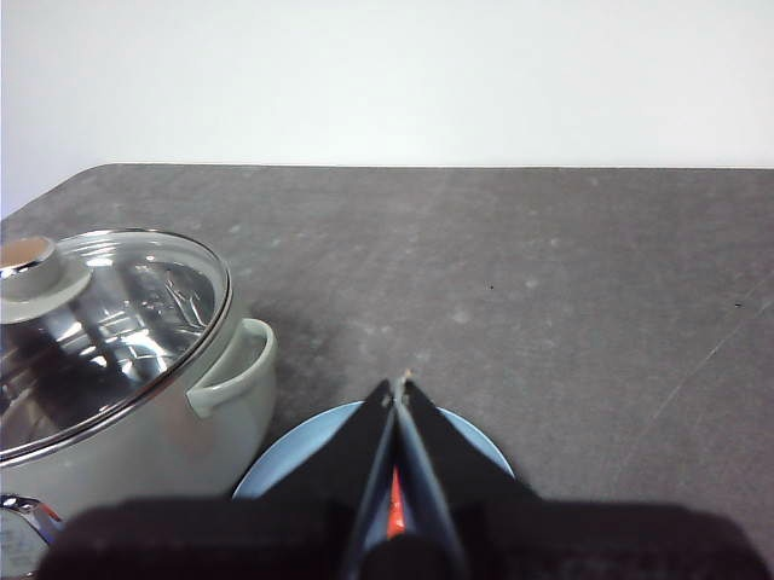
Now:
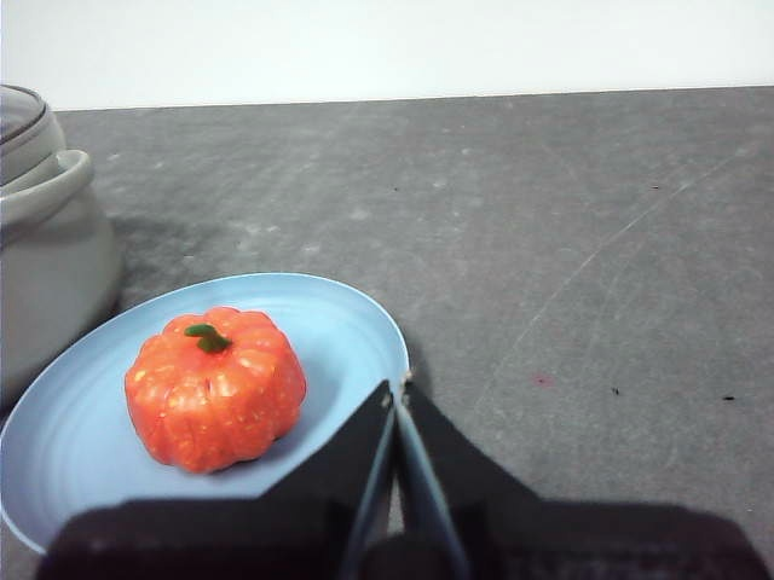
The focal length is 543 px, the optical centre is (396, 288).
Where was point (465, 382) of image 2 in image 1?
hidden
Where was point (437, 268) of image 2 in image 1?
[536, 390]
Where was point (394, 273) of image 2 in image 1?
[499, 392]
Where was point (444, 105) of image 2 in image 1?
[530, 177]
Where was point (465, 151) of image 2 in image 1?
[553, 242]
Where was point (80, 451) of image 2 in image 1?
hidden
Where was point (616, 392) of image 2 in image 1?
hidden
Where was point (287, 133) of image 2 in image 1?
[385, 208]
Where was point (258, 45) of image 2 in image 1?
[356, 116]
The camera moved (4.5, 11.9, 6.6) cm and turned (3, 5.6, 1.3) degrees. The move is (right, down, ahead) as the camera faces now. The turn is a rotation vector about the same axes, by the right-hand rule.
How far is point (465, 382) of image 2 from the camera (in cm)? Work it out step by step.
Same point in image 1: hidden, so can't triangulate
Depth by eye: about 29.7 cm
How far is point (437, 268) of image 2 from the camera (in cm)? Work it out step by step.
Same point in image 1: (536, 390)
Lens distortion: small
Corrected for the turn = (536, 390) rotated by (-3, -5.6, -1.3) degrees = (484, 415)
Shift in y = 415 - 268 = 147 px
Pixels from centre = 415 - 288 = 127 px
Depth = (focal length * move down - pixels from centre * move ahead) / shift = (543 * 11.9 - 127 * 6.6) / 147 = (6461.7 - 838.2) / 147 = 5623.5 / 147 = 38.3 cm
